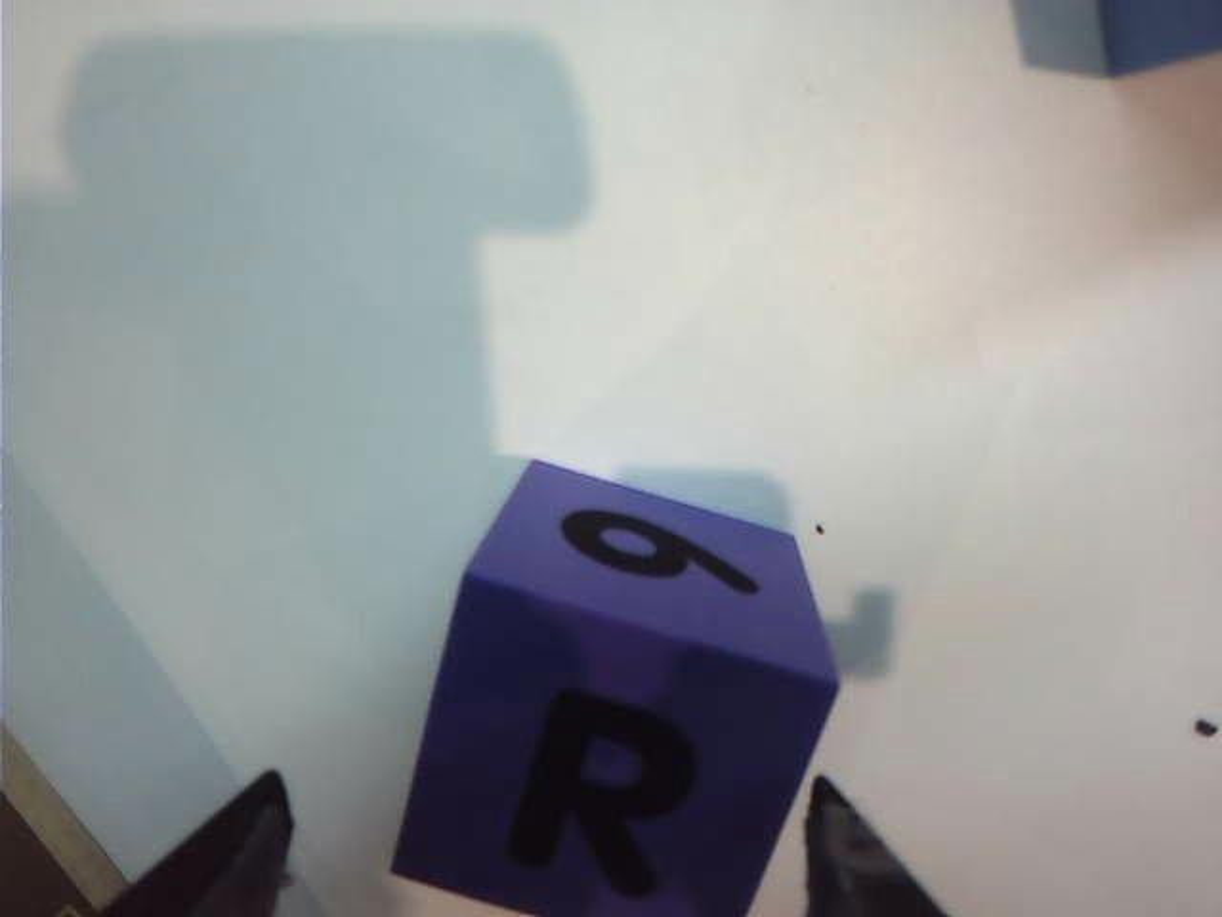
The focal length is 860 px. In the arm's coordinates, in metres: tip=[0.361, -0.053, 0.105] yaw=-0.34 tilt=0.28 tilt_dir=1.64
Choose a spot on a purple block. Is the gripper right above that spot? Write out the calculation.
Purple block: at (634, 692)
Spot straight below the gripper: (575, 710)
Offset right in the image ≈ 0.008 m
Offset up in the image ≈ 0.004 m
Image right, in the arm's axes = (cos(yaw), sin(yaw)) = (cos(-0.34), sin(-0.34)) = (0.943, -0.333)
Image up, in the arm's axes = (-sin(yaw), cos(yaw)) = (0.333, 0.943)
Move = offset right × image right + offset up × image up = 0.008 × (0.943, -0.333) + 0.004 × (0.333, 0.943) = (0.009, 0.001) m
Target = tip + move = (0.361, -0.053) + (0.009, 0.001) = (0.370, -0.052) m
Length of the move = √(0.009² + 0.001²) = 0.009 m
Lined up (within 0.02 m)? 0.009 < 0.02, so yes
